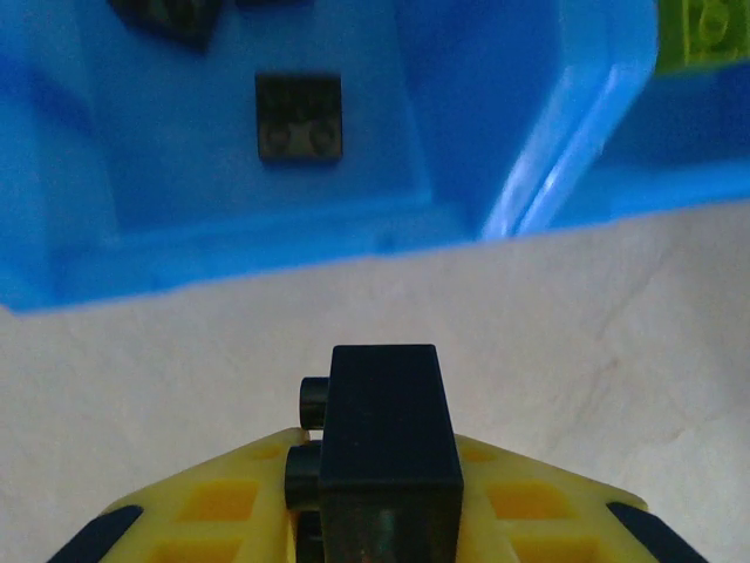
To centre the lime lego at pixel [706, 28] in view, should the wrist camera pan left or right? right
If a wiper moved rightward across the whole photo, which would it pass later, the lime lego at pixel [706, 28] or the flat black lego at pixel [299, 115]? the lime lego
